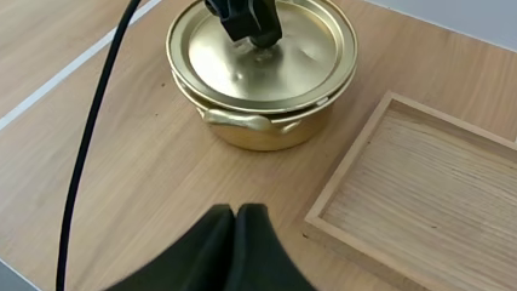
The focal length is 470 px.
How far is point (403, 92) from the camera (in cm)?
48.4
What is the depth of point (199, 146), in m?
0.441
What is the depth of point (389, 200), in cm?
39.1
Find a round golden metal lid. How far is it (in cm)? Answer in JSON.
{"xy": [288, 76], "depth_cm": 40.0}
